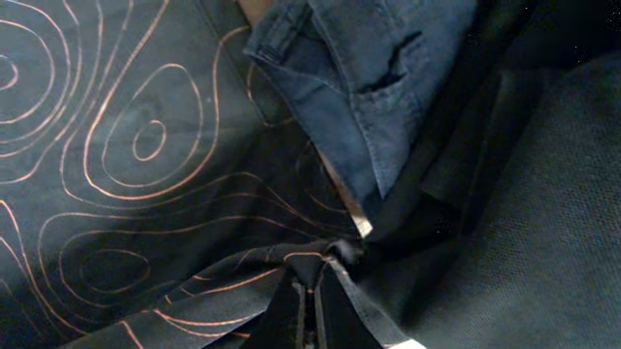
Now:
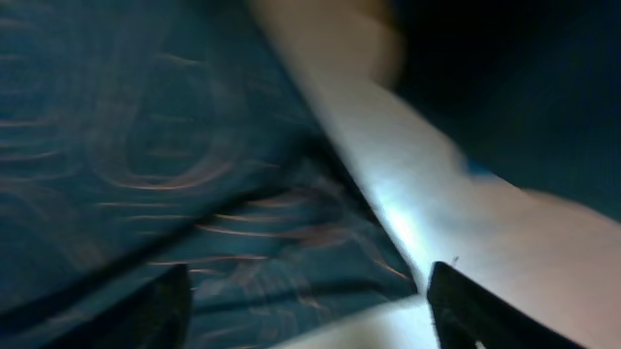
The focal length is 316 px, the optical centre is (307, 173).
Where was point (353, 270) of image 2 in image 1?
out of view
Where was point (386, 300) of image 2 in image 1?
out of view
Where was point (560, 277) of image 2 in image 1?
out of view
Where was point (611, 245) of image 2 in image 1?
out of view
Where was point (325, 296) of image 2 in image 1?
out of view
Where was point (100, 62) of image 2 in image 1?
[113, 246]
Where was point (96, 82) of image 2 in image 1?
[107, 262]
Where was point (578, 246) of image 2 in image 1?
out of view
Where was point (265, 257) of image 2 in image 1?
out of view
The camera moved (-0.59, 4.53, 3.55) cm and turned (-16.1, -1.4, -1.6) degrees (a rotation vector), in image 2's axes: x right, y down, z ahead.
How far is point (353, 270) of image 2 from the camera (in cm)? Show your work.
In image 1: out of view, so can't triangulate
Depth ≈ 22.4 cm
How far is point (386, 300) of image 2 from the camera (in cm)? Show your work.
In image 1: out of view, so can't triangulate
Depth ≈ 23.5 cm
